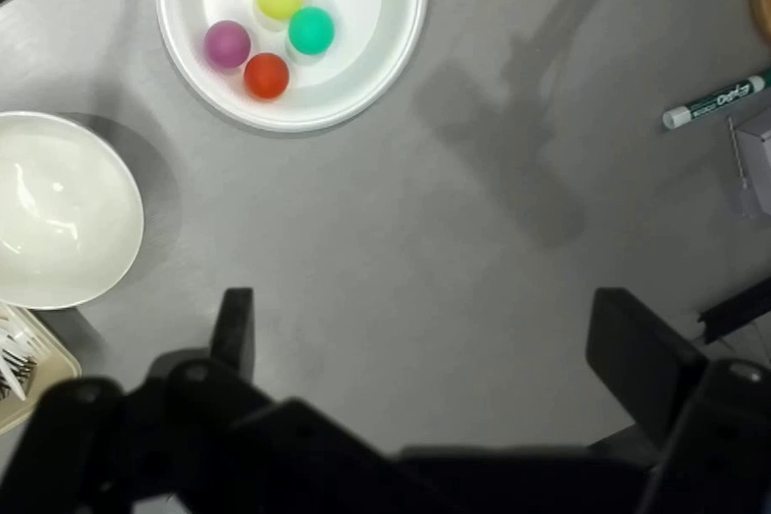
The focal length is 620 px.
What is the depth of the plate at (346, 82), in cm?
52.5
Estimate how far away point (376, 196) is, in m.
0.62
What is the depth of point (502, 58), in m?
0.57
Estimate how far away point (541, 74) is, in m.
0.58
